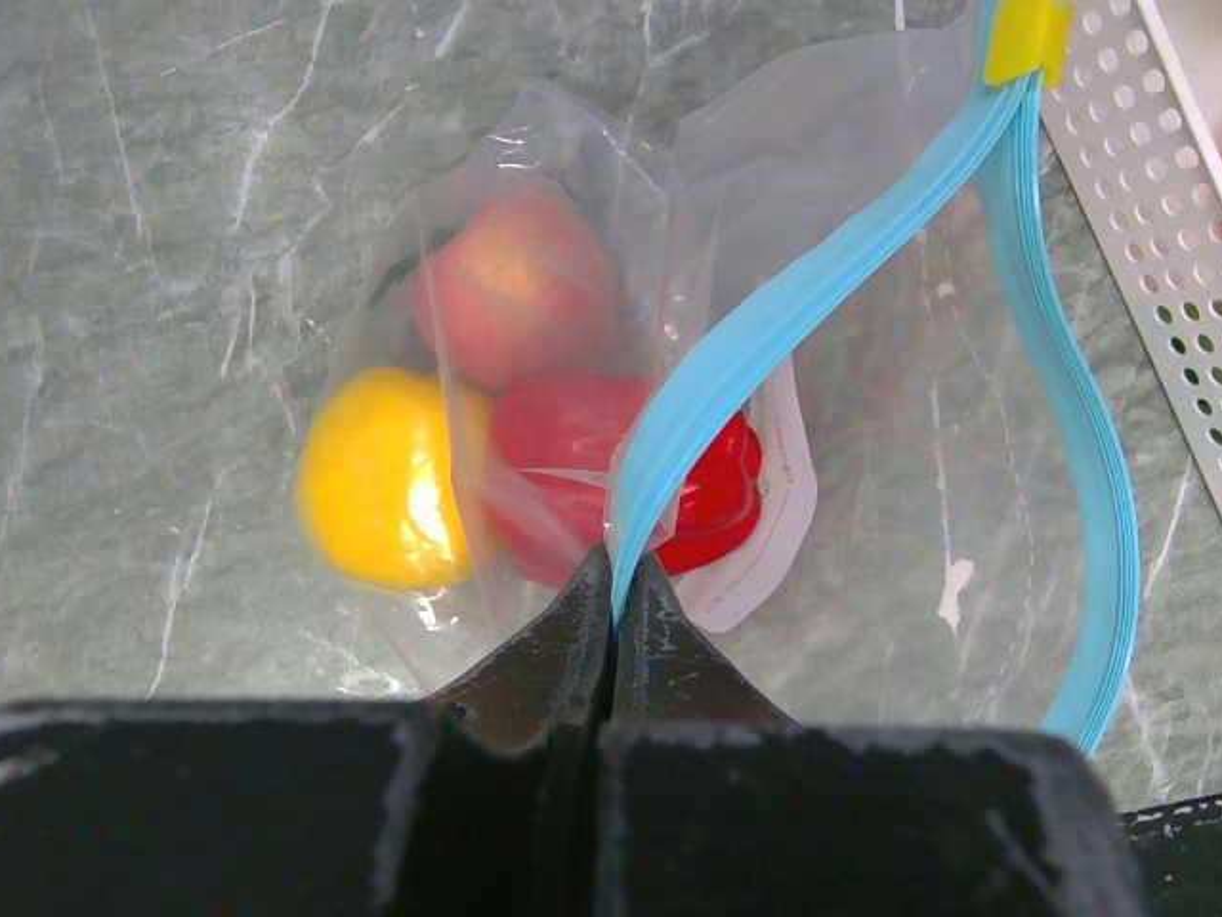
viewer distance to the lemon at (375, 495) - 25.9cm
distance from camera to the white basket at (1144, 125) - 30.5cm
the red pepper at (566, 415) camera distance - 26.0cm
the lemon at (375, 495) grasp width - 5.1cm
the lemon at (375, 495) len - 7.1cm
